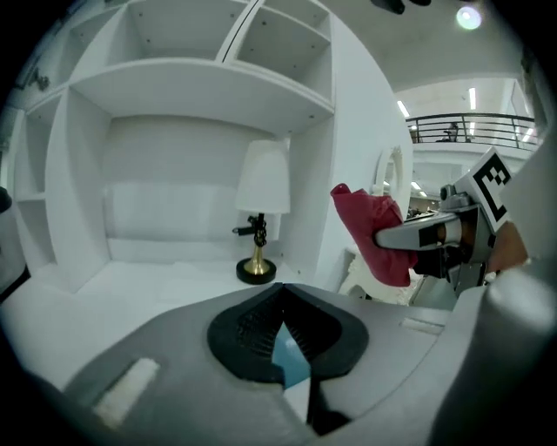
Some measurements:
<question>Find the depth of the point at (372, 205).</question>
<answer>~14.4 cm.</answer>
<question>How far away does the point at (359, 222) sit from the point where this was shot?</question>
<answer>~15.1 cm.</answer>
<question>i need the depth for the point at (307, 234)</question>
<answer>~38.3 cm.</answer>
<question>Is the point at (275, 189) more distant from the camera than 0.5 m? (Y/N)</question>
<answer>N.</answer>
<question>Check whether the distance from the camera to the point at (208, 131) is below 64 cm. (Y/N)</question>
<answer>Y.</answer>
